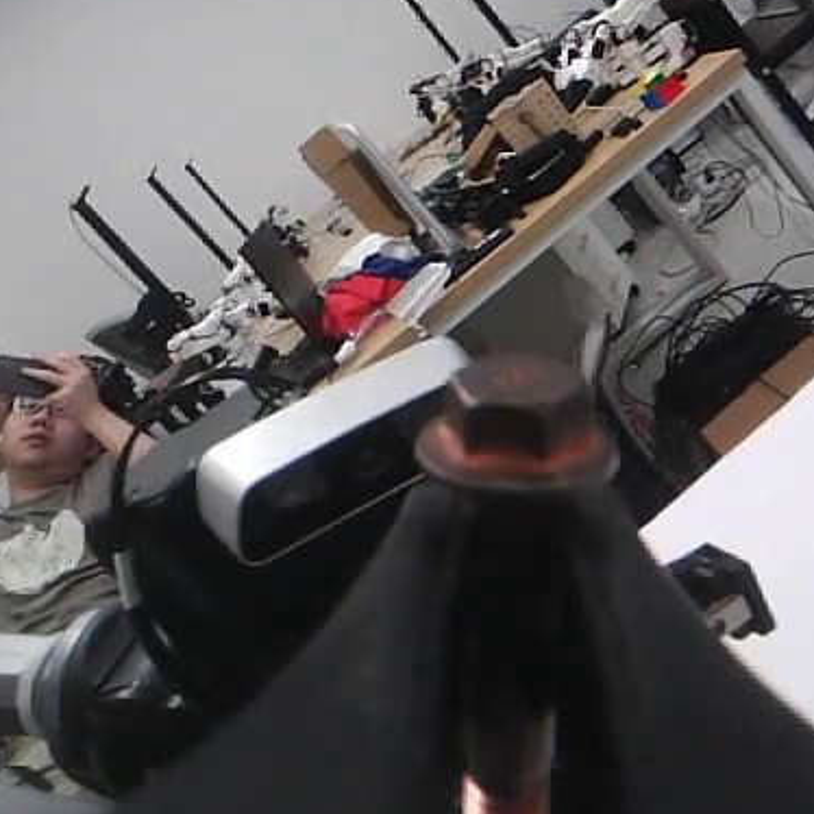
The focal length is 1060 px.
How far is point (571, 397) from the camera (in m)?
0.109
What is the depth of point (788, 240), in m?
2.850
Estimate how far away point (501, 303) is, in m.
2.383
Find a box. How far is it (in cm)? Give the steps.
Location: (344, 168)
Opposite edges: (313, 137), (402, 233)
Size in pixels = √((402 − 313)² + (233 − 137)²) = 131 px
Real size ≈ 26.7 cm
Depth = focal length × real size ÷ size in pixels = 1060 × 26.7 ÷ 131 = 216.0 cm
